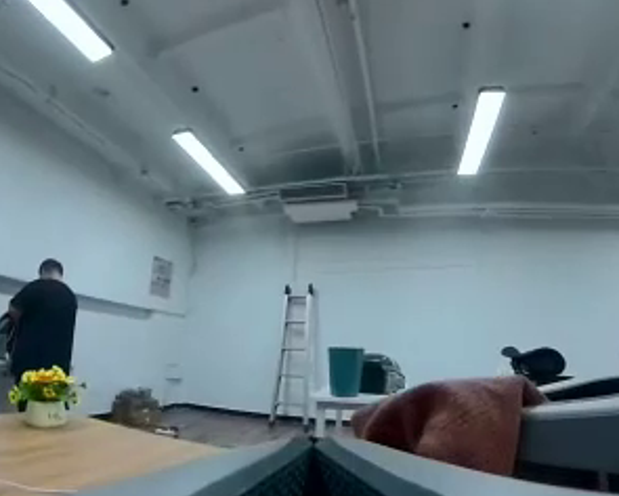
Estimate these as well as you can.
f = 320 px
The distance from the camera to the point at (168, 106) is 2.90 meters.
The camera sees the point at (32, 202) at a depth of 2.41 meters.
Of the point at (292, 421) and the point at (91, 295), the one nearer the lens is the point at (91, 295).
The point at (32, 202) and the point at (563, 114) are 5.42 meters apart.
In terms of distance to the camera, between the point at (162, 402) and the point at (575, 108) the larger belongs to the point at (162, 402).
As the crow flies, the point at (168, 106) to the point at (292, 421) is 3.90 meters.
